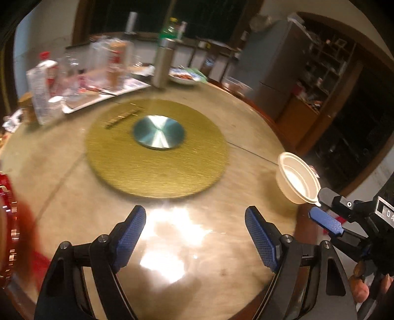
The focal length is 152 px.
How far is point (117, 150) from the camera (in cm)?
25.5
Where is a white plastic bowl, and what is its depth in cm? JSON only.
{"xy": [297, 179], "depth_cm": 33.6}
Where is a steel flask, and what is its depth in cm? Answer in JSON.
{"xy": [163, 63], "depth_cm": 41.1}
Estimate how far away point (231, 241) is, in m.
0.228
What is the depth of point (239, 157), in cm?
37.7
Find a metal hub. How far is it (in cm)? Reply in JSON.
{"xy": [159, 132], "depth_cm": 31.0}
